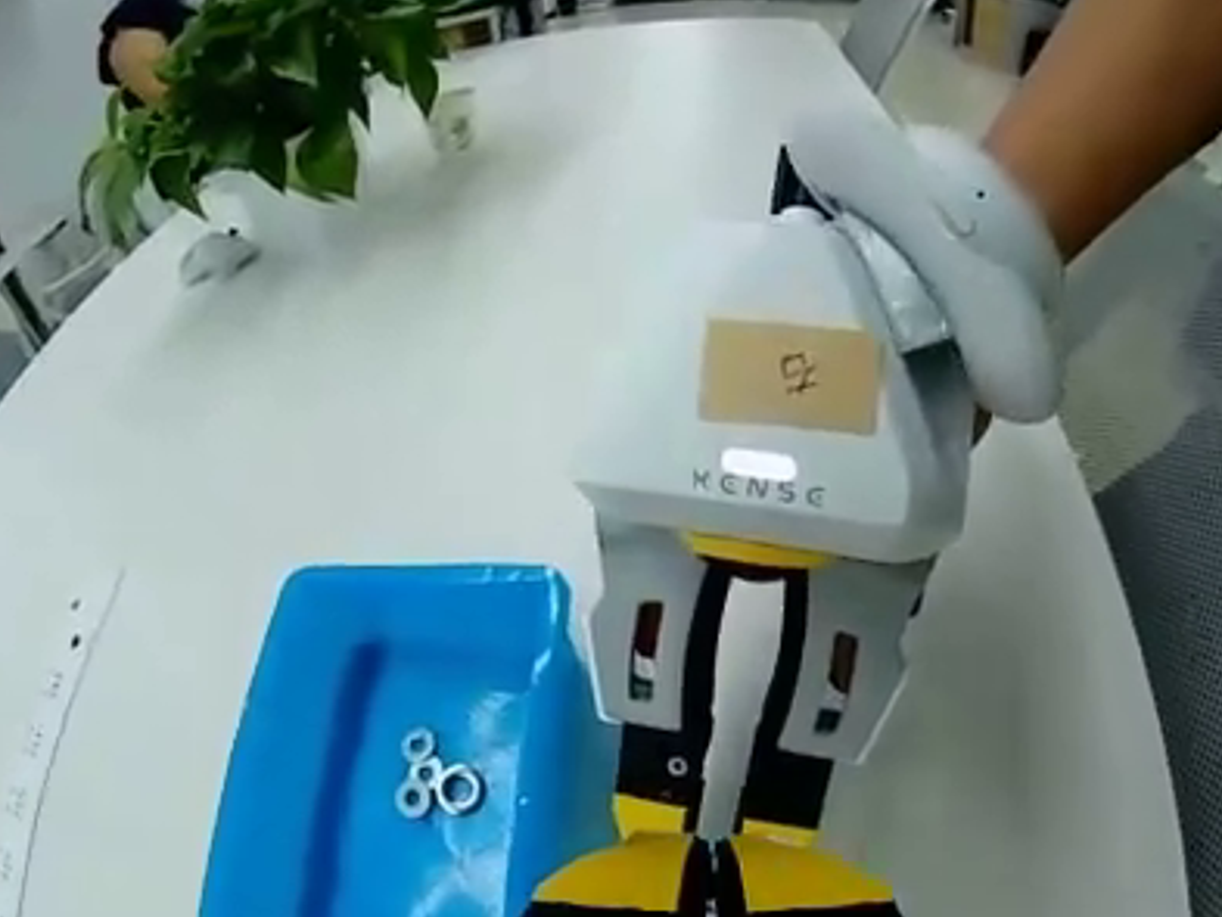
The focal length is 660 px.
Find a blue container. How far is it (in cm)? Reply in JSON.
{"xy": [343, 909], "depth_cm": 19.3}
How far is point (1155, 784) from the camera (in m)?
0.211
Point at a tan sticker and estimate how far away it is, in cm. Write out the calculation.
Position in the image: (766, 374)
Opposite edges: (705, 369), (878, 383)
Size in the image = √((878 − 705)² + (383 − 369)²) = 174 px
Actual size ≈ 2.5 cm
Distance from the camera = focal length × actual size / size in the image = 660 × 2.5 / 174 = 9.5 cm
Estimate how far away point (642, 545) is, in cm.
16.1
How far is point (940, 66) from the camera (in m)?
3.628
